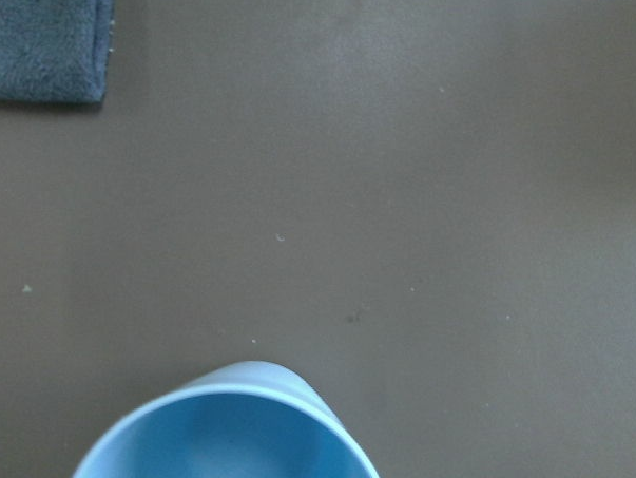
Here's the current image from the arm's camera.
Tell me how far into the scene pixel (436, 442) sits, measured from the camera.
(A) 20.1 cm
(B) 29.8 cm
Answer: A
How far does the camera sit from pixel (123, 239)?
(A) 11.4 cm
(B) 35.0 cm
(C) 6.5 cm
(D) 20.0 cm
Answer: D
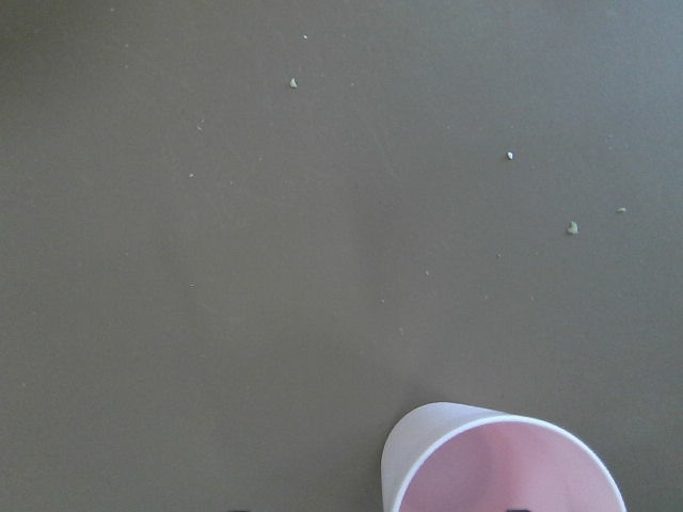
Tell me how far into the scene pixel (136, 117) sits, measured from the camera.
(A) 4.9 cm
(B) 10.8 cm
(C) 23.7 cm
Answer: C
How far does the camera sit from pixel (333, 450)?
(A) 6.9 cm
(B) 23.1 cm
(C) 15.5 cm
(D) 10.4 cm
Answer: B
